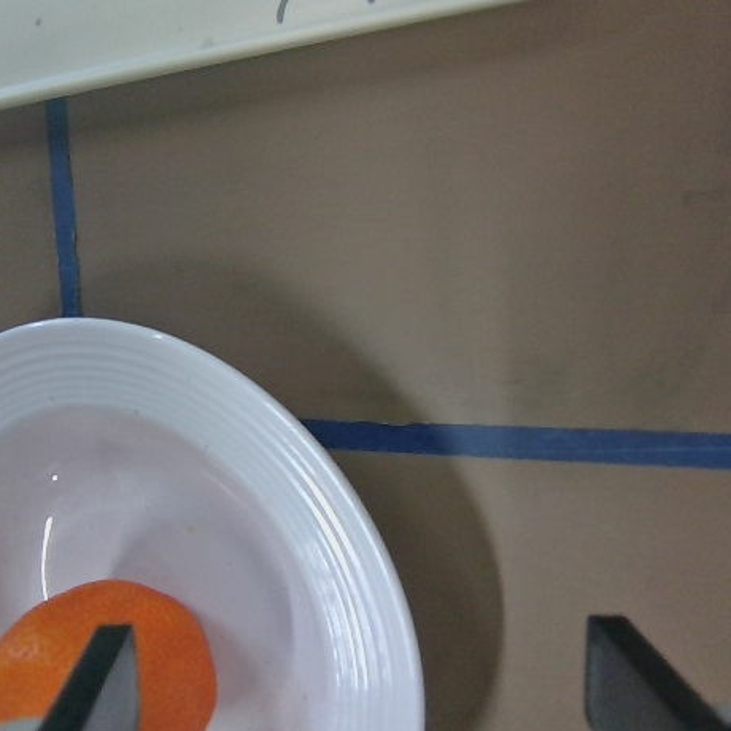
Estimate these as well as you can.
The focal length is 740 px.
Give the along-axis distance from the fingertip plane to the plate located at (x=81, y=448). Approximately 0.106 metres
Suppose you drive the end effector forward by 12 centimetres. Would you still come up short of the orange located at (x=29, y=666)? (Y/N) N
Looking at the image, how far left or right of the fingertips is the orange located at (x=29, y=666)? Left 0.094 metres
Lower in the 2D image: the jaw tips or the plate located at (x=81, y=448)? The jaw tips
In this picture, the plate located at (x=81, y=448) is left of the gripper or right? Left
